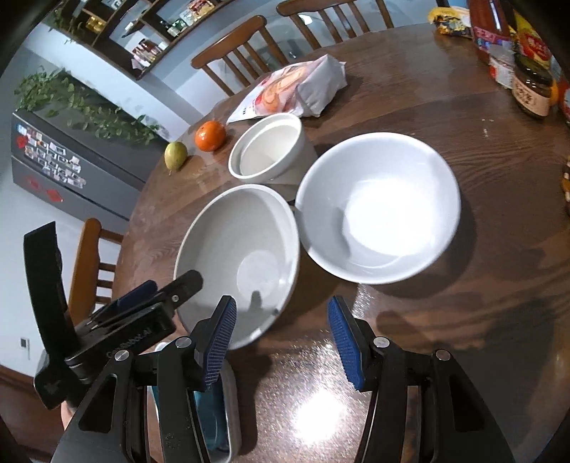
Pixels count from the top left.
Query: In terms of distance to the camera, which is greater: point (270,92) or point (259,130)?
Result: point (270,92)
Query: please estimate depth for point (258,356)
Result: 19.1 cm
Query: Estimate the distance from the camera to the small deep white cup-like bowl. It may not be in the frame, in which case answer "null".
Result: 22.8 cm
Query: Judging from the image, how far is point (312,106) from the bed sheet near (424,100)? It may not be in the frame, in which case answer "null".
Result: null
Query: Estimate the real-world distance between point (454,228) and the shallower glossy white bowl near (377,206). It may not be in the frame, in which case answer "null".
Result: 8.3 cm
